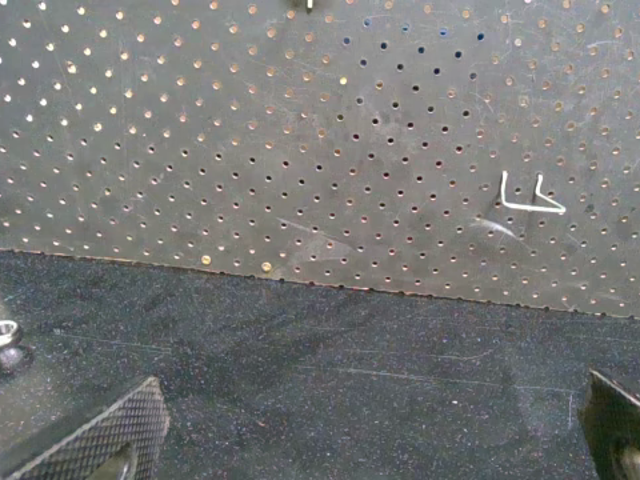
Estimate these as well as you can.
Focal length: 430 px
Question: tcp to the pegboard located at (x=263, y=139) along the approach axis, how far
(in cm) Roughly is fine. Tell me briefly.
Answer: 25cm in the pointing direction.

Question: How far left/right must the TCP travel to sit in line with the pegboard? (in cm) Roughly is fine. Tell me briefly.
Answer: Should be 9cm to the left.

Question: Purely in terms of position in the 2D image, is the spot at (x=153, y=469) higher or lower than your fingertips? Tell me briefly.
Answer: The spot at (x=153, y=469) is lower in the 2D image.

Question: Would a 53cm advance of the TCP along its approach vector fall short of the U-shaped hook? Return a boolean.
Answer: false

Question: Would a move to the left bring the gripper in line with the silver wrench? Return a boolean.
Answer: true

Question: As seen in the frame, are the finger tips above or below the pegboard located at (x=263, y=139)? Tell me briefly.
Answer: The finger tips appear below the pegboard located at (x=263, y=139) in the frame.

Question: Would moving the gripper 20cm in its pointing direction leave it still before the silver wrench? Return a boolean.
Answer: false

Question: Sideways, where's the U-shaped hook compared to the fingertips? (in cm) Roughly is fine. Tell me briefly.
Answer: That's 14cm to the right.

